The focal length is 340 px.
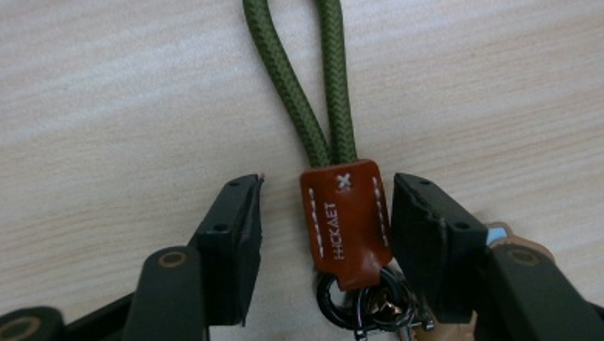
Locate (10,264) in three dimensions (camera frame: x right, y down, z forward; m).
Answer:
(-0.091, 0.029, 0.103)

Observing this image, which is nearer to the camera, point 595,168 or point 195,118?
point 195,118

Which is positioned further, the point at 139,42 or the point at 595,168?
the point at 595,168

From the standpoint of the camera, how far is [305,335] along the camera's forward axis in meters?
0.118

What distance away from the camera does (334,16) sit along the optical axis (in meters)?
0.103

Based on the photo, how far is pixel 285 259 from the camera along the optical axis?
0.374 ft

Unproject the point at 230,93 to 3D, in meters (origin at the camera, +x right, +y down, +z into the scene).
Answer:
(-0.022, -0.024, 0.106)

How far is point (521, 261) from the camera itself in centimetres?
6.2

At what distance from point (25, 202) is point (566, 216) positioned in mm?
187

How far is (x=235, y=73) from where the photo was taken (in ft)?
0.346

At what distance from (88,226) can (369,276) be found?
0.291 ft

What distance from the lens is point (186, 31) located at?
102 millimetres

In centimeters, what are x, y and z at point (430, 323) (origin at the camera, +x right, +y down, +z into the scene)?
(4.2, 5.1, 11.0)

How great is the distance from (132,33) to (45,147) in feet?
0.142

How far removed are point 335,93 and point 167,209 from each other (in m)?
0.065

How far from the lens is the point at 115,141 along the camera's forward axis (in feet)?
0.338

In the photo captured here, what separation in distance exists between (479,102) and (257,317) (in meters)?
0.108

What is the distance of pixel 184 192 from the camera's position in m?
0.107

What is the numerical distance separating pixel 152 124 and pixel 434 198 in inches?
3.32

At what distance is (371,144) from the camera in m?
0.114

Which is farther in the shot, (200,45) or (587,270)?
(587,270)
